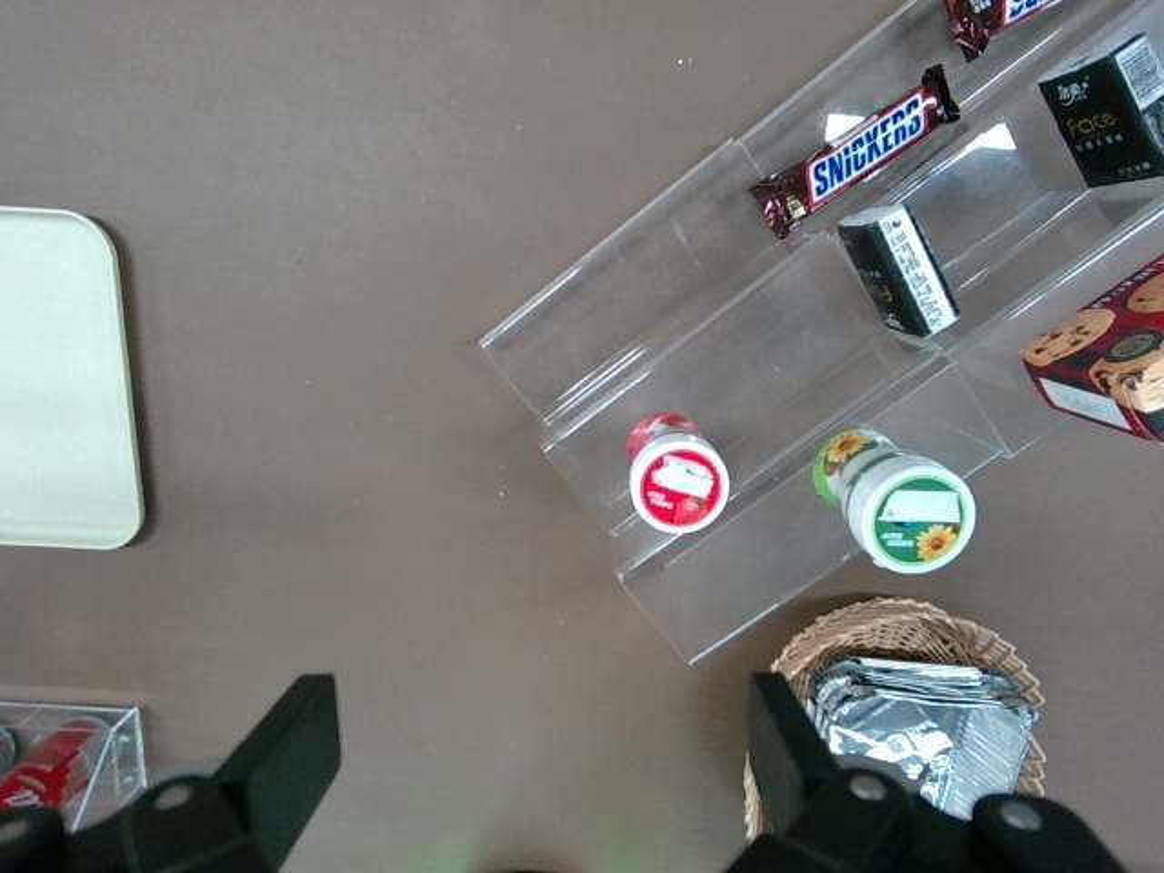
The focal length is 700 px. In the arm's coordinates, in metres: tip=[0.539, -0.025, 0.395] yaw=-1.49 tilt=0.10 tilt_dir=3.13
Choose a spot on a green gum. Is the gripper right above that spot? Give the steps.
Green gum: at (910, 510)
Going straight down, the gripper lands at: (584, 390)
Error right in the picture ≈ 0.155 m
Error up in the picture ≈ -0.022 m
Picture right, in the arm's axes = (cos(yaw), sin(yaw)) = (cos(-1.49), sin(-1.49)) = (0.081, -0.997)
Picture up, in the arm's axes = (-sin(yaw), cos(yaw)) = (0.997, 0.081)
Move = error right × picture right + error up × picture up = 0.155 × (0.081, -0.997) + (-0.022) × (0.997, 0.081) = (-0.009, -0.156) m
Target = tip + move = (0.539, -0.025) + (-0.009, -0.156) = (0.530, -0.181) m
Length of the move = √((-0.009)² + (-0.156)²) = 0.156 m
Lined up (within 0.02 m)? 0.156 ≥ 0.02, so no
